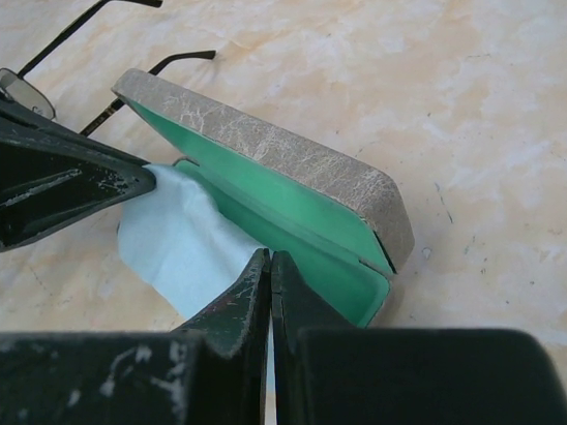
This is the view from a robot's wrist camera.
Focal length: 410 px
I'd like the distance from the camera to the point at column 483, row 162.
20.5 cm

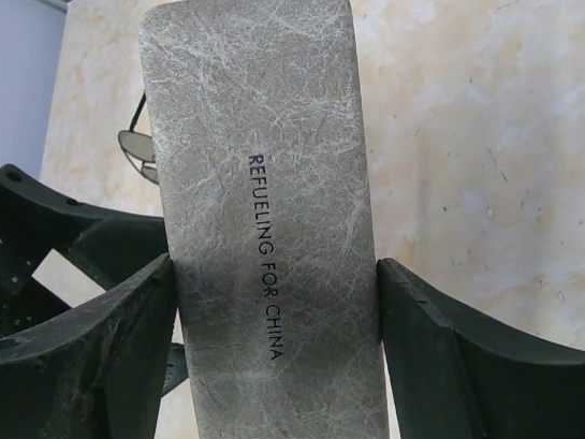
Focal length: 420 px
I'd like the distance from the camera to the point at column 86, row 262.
23.5 cm

